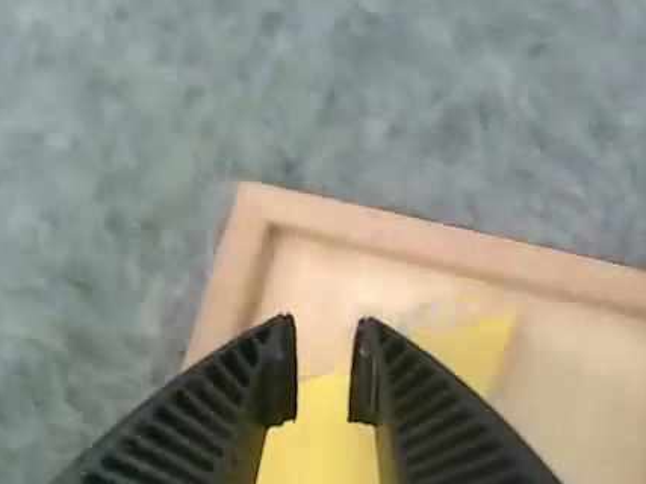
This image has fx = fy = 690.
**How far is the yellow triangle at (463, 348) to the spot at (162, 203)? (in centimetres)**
Best guess: 8.9cm.

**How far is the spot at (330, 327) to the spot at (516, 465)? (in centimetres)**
Best guess: 8.7cm.

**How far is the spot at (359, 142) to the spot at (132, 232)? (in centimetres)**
Best guess: 6.7cm.

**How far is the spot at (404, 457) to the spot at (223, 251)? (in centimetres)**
Best guess: 9.3cm.

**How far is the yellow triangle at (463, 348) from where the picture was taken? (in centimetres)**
About 16.9cm from the camera.

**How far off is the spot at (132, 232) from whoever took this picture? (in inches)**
About 7.4in from the camera.

